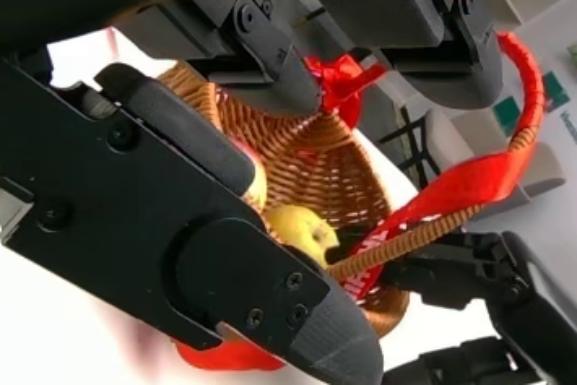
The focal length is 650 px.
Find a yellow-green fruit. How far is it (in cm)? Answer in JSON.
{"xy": [298, 226], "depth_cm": 35.4}
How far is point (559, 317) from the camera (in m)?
0.328
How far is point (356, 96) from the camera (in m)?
0.429
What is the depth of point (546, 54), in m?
3.935
